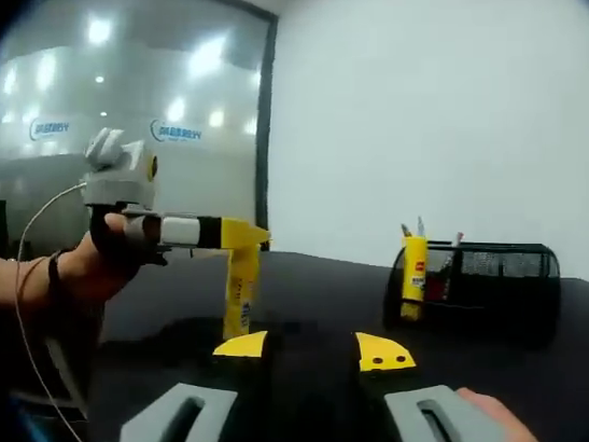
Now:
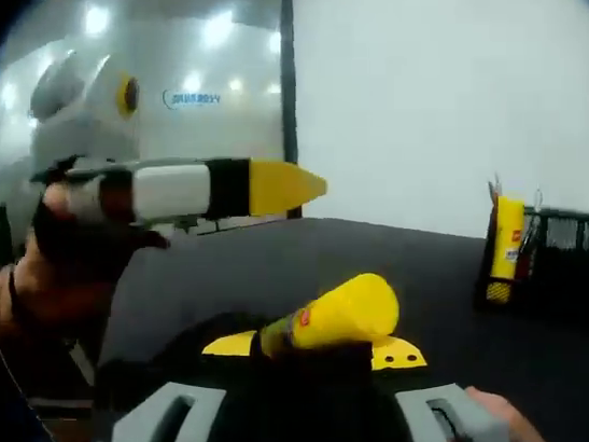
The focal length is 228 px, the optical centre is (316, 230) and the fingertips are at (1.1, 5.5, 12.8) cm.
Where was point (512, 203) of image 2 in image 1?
[415, 239]
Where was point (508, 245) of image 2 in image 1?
[413, 273]
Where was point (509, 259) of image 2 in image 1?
[415, 284]
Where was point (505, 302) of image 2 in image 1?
[415, 319]
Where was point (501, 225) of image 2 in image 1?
[407, 257]
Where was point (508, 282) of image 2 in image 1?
[417, 303]
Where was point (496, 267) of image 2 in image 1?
[405, 291]
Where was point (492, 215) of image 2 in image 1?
[403, 249]
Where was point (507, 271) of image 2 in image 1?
[414, 294]
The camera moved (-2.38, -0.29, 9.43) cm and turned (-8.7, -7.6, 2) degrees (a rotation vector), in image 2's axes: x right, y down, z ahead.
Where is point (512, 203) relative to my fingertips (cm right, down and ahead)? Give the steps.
Same point in image 1: (415, 239)
Lens distortion: too large to triangulate
Depth ≈ 15.4 cm
Right of the camera ≈ 18.3 cm
Down from the camera ≈ -2.5 cm
From the fingertips = (right, down, depth) − fingertips = (18.3, -2.5, 15.4) − (1.1, 5.5, 12.8) = (17.2, -8.0, 2.6) cm
Between the fingers? no
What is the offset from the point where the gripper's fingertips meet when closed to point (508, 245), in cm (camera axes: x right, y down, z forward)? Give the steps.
Same point in image 1: (413, 273)
Lens distortion: too large to triangulate
Depth ≈ 15.9 cm
Right of the camera ≈ 18.3 cm
Down from the camera ≈ 1.4 cm
From the fingertips = (right, down, depth) − fingertips = (18.3, 1.4, 15.9) − (1.1, 5.5, 12.8) = (17.2, -4.1, 3.1) cm
Between the fingers? no
